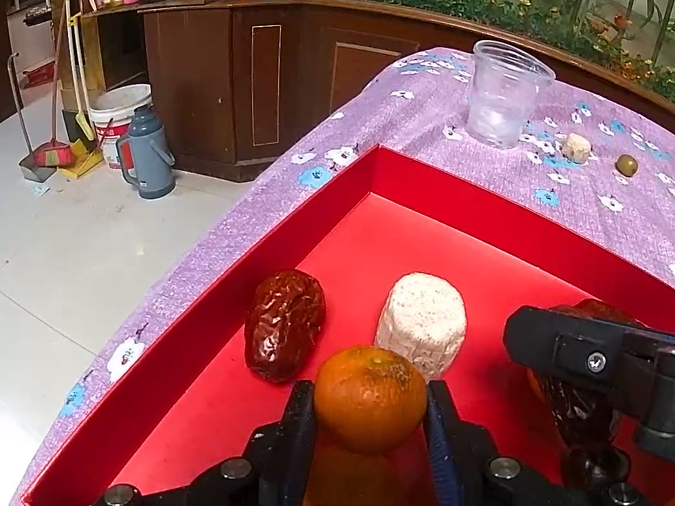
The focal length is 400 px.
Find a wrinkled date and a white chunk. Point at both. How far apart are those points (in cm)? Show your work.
Wrinkled date: pixel (288, 308), depth ≈ 14.0 cm
White chunk: pixel (422, 326), depth ≈ 13.9 cm
Gap in the image plane ≈ 4.8 cm
Depth gap = 14.0 − 13.9 = 0.1 cm
Straight-line distance = √(gap in the image plane² + depth gap²) = √(4.8² + 0.1²) = 4.8 cm
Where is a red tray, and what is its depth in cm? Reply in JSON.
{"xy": [187, 407], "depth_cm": 13.0}
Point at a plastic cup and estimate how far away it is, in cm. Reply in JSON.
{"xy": [511, 81], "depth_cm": 29.3}
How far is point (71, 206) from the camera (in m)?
1.317
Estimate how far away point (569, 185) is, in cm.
31.4
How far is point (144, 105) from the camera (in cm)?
123.7
